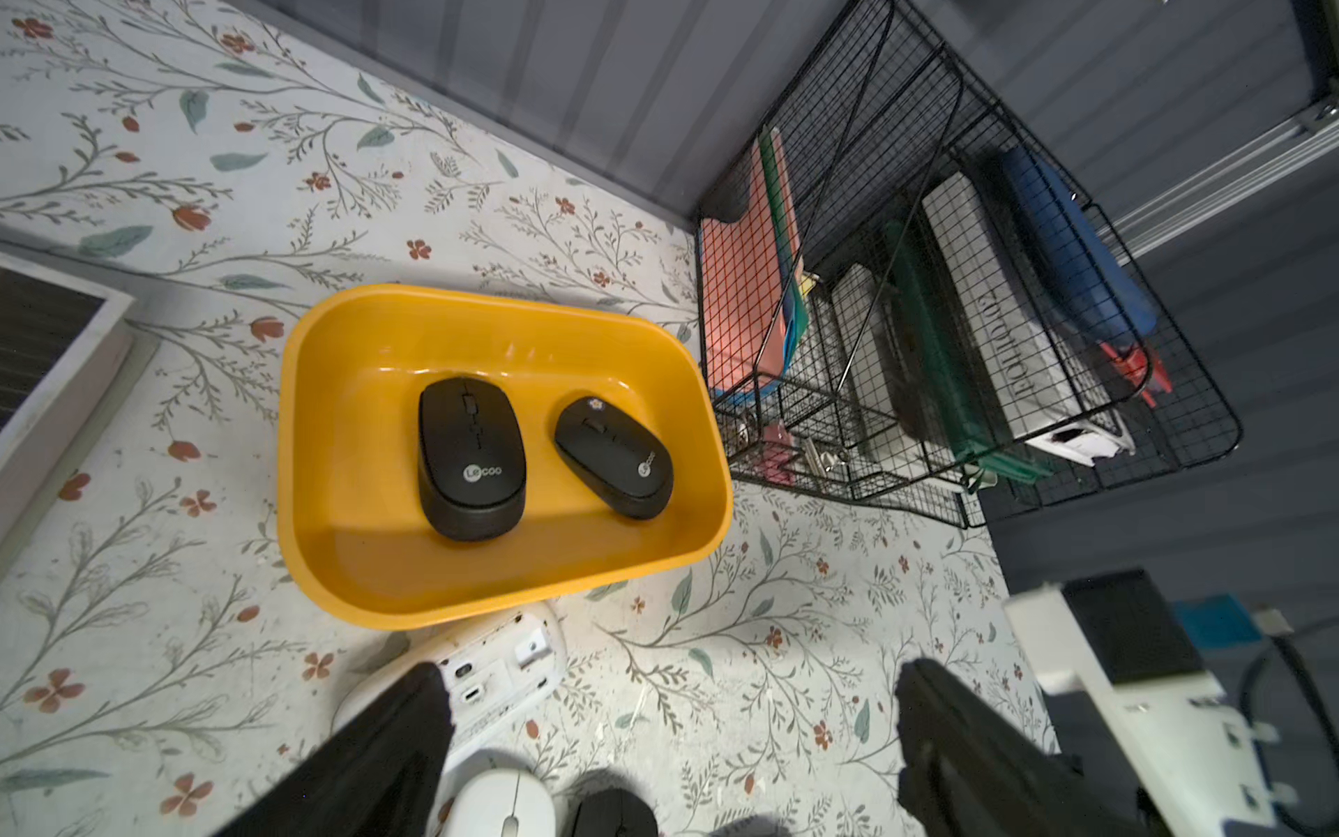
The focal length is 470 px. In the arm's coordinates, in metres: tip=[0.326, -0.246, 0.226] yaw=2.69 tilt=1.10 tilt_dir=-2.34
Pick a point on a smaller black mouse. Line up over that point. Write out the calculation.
Smaller black mouse: at (614, 457)
Going straight down, the gripper lands at: (470, 706)
Offset right in the image ≈ 0.064 m
Offset up in the image ≈ 0.140 m
Image right, in the arm's axes = (cos(yaw), sin(yaw)) = (cos(2.69), sin(2.69)) = (-0.900, 0.436)
Image up, in the arm's axes = (-sin(yaw), cos(yaw)) = (-0.436, -0.900)
Move = offset right × image right + offset up × image up = 0.064 × (-0.900, 0.436) + 0.140 × (-0.436, -0.900) = (-0.119, -0.098) m
Target = tip + move = (0.326, -0.246) + (-0.119, -0.098) = (0.207, -0.344) m
Distance to move = √((-0.119)² + (-0.098)²) = 0.154 m
Lined up to begin with (within 0.02 m)? 0.154 ≥ 0.02, so no
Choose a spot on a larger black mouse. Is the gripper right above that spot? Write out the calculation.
Larger black mouse: at (470, 457)
Going straight down, the gripper lands at: (470, 706)
Offset right in the image ≈ -0.026 m
Offset up in the image ≈ 0.116 m
Image right, in the arm's axes = (cos(yaw), sin(yaw)) = (cos(2.69), sin(2.69)) = (-0.900, 0.436)
Image up, in the arm's axes = (-sin(yaw), cos(yaw)) = (-0.436, -0.900)
Move = offset right × image right + offset up × image up = -0.026 × (-0.900, 0.436) + 0.116 × (-0.436, -0.900) = (-0.027, -0.116) m
Target = tip + move = (0.326, -0.246) + (-0.027, -0.116) = (0.299, -0.362) m
Distance to move = √((-0.027)² + (-0.116)²) = 0.119 m
Lined up (within 0.02 m)? 0.119 ≥ 0.02, so no
